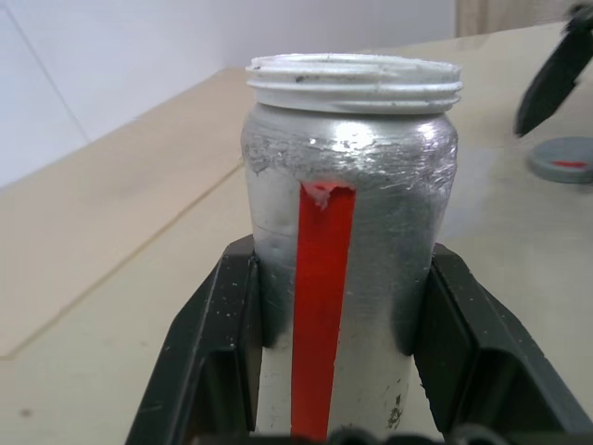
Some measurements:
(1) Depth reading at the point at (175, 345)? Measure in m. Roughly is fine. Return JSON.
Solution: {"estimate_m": 0.06}
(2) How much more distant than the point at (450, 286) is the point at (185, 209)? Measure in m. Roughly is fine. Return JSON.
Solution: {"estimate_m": 0.27}
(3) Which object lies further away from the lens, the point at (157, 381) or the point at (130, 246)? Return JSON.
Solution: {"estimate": "point at (130, 246)"}
